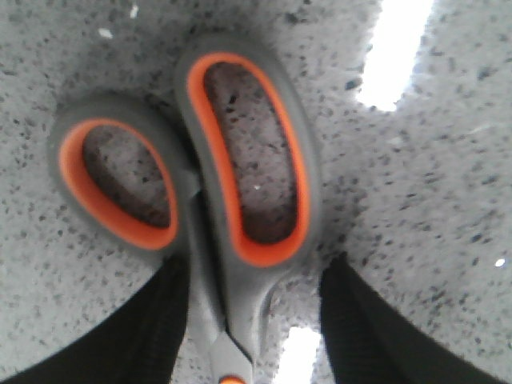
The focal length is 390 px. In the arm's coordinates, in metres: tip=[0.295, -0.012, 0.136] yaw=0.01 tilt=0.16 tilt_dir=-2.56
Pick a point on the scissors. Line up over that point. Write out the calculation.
Scissors: at (241, 201)
Where the gripper would land: (257, 275)
Error right in the picture ≈ -0.008 m
Error up in the picture ≈ 0.019 m
Picture right, in the arm's axes = (cos(yaw), sin(yaw)) = (cos(0.01), sin(0.01)) = (1.000, 0.010)
Picture up, in the arm's axes = (-sin(yaw), cos(yaw)) = (-0.010, 1.000)
Move = error right · picture right + error up · picture up = -0.008 · (1.000, 0.010) + 0.019 · (-0.010, 1.000) = (-0.008, 0.019) m
Goal = tip + move = (0.295, -0.012) + (-0.008, 0.019) = (0.287, 0.007) m
Distance to move = √((-0.008)² + 0.019²) = 0.021 m
Already lined up (within 0.02 m)? 0.021 ≥ 0.02, so no
